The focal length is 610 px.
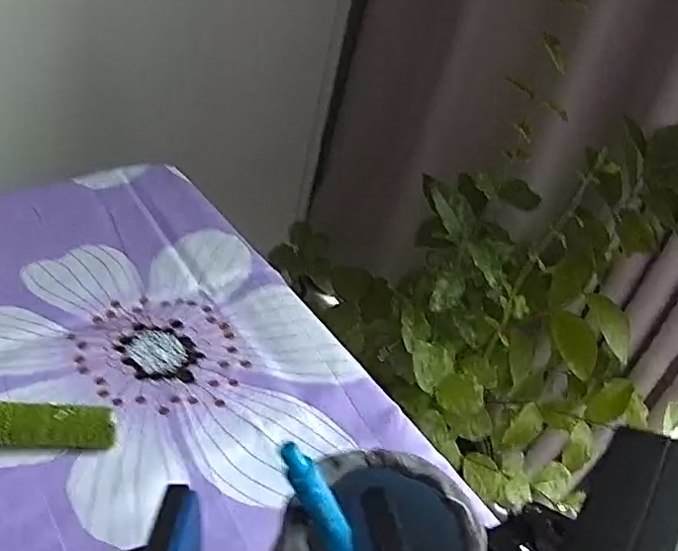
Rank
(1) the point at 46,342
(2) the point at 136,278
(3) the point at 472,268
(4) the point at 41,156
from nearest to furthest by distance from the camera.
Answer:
(1) the point at 46,342
(2) the point at 136,278
(3) the point at 472,268
(4) the point at 41,156

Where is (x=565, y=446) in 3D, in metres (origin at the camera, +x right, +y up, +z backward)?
(0.253, -0.181, -0.619)

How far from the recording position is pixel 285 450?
0.169 metres

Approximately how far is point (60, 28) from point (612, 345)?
2.212 feet

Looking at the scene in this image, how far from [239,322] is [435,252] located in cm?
28.8

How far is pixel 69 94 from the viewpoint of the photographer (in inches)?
24.93

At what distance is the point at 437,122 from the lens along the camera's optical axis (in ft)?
2.718

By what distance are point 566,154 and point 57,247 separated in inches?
21.45

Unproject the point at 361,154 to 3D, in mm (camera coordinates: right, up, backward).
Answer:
(38, 195, -964)

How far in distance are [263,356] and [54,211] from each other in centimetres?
21.4

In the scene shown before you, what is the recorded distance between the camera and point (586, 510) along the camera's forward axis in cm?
13.0

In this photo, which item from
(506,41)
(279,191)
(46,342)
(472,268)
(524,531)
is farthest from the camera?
(279,191)

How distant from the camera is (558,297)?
25.28 inches

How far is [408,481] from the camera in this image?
208 millimetres

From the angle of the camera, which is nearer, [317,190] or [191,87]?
[191,87]

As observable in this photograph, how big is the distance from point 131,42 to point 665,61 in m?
0.600

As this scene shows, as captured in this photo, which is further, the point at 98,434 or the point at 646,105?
the point at 646,105

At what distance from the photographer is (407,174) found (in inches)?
35.66

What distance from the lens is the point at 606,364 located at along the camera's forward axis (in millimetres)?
687

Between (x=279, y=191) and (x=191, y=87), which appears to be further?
(x=279, y=191)

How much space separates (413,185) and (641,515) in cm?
80.2

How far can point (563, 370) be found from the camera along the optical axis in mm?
689

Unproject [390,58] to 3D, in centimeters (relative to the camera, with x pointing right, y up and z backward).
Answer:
(8.0, 32.1, -86.1)
